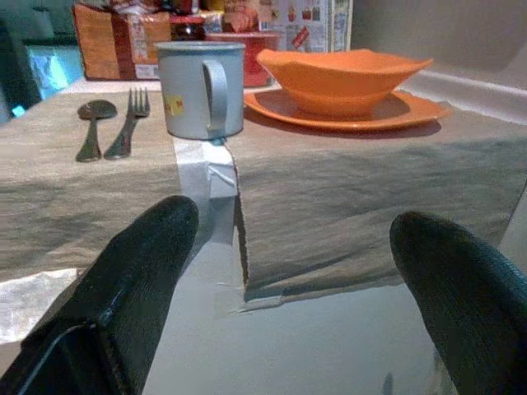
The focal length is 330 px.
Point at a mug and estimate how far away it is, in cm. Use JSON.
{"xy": [200, 72], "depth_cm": 28.1}
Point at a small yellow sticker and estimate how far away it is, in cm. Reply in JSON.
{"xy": [173, 102], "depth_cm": 30.4}
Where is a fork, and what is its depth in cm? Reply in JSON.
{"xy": [119, 150], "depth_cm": 28.6}
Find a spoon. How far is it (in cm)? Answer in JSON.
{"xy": [95, 110], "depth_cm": 38.3}
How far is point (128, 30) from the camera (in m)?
0.574
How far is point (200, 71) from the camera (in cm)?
28.0
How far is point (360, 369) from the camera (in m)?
0.518
